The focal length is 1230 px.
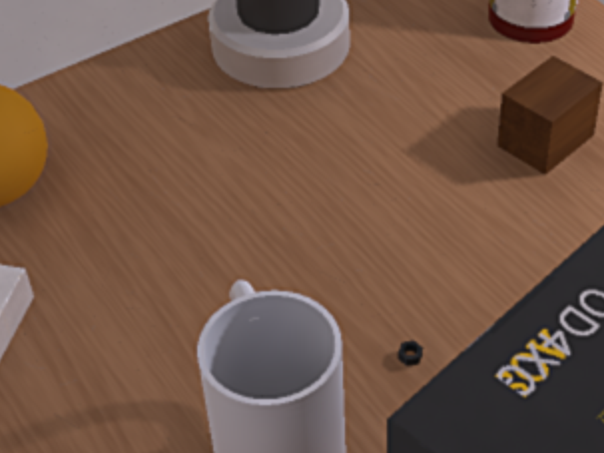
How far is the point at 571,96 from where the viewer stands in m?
0.785

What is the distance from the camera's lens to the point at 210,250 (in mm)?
770

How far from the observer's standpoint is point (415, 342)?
0.704m

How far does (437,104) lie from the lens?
856mm

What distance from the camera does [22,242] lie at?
78.2 cm

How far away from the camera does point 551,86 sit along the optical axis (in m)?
0.793
